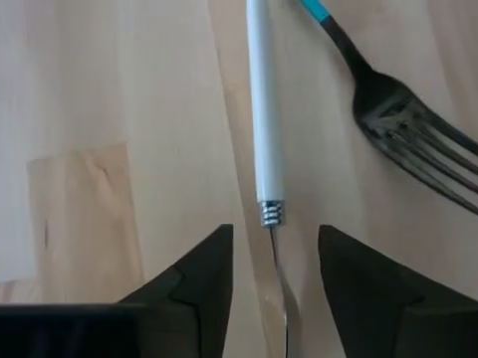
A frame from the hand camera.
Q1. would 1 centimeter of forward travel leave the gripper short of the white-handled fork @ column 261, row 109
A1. yes

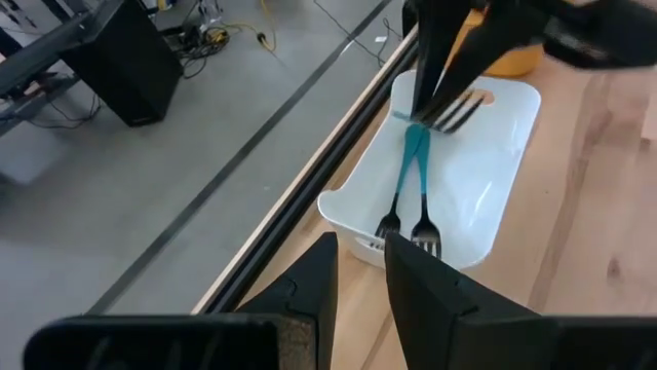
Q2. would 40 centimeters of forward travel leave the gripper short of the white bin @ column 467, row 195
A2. no

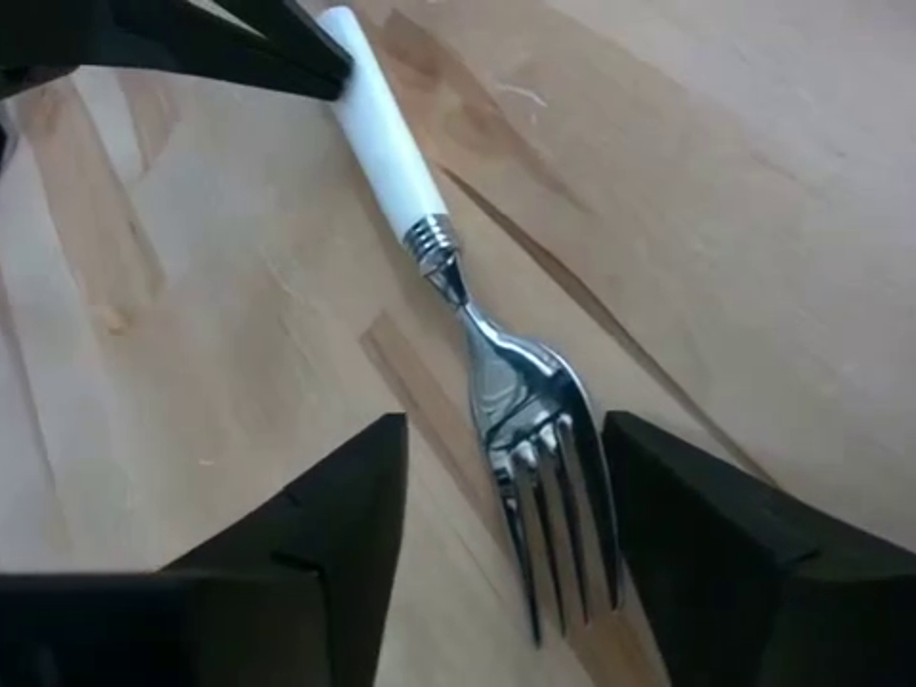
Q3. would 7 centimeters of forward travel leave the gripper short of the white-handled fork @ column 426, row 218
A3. no

